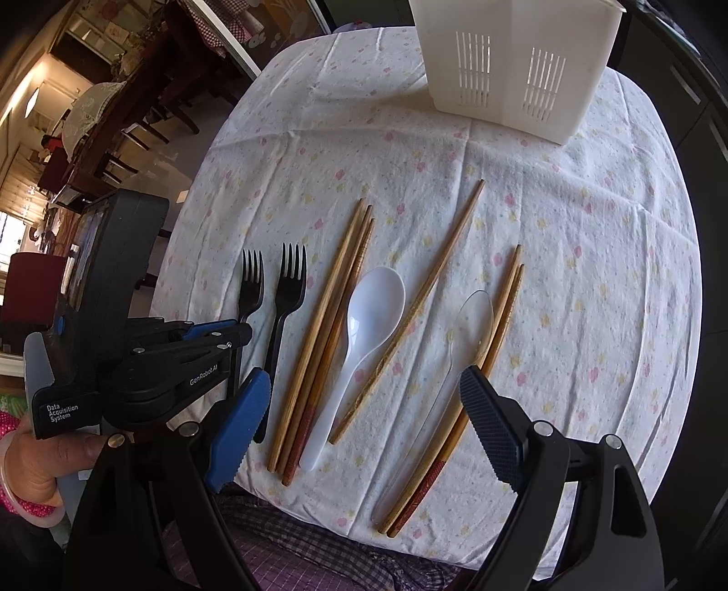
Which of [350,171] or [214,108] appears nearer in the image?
[350,171]

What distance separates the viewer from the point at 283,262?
221 millimetres

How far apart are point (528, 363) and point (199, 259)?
31.7cm

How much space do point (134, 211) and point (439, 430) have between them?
21.4 cm

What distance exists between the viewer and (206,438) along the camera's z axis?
6.8 centimetres

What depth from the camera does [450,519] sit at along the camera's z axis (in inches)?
6.13

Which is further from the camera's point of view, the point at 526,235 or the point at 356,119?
the point at 356,119

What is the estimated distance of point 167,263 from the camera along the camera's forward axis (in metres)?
0.282

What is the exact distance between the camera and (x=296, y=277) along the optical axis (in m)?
0.219

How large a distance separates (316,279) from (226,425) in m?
0.155

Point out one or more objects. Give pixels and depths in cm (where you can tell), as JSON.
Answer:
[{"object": "flowered tablecloth", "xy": [592, 273], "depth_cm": 15.7}, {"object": "white slotted basket", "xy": [510, 68]}, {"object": "white spoon", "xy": [373, 309], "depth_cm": 19.9}, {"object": "clear spoon", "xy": [471, 318]}, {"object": "single chopstick", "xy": [431, 282], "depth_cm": 18.6}]

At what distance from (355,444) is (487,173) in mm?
232

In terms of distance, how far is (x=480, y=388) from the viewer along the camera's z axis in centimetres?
9.5

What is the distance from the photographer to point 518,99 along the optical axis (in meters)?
0.153

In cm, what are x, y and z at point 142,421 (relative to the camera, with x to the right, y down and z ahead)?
(-9.7, 5.3, 8.7)

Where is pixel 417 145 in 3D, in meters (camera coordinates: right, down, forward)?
(0.047, -0.132, 0.209)

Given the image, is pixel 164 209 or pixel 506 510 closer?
pixel 164 209

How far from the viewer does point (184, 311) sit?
10.15 inches
